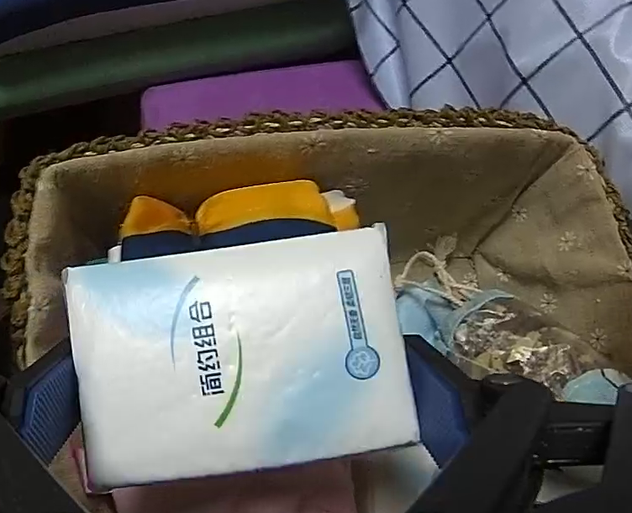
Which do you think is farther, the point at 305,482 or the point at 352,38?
the point at 352,38

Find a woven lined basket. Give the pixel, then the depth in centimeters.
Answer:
(292, 123), 21.7 centimeters

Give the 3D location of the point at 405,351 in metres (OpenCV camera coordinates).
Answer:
(0.020, 0.021, 0.135)

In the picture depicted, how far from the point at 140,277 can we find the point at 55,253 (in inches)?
3.24

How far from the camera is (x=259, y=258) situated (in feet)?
0.425

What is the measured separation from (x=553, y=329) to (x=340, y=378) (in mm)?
120

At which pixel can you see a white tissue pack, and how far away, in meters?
(234,349), 0.124 meters

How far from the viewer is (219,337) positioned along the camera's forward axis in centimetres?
12.5

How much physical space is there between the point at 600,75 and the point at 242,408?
0.681ft

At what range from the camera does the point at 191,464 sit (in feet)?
0.391

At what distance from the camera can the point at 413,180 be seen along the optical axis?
244mm

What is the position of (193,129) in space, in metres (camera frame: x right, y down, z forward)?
(-0.041, -0.043, 0.209)

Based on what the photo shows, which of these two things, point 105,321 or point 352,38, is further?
point 352,38

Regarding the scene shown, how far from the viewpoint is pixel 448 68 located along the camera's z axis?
0.304 m

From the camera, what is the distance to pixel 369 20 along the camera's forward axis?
0.315 m

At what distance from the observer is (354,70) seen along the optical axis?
1.128 ft

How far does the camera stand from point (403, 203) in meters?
0.257

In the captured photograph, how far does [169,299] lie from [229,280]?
0.013 m

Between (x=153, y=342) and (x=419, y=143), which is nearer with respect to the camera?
(x=153, y=342)
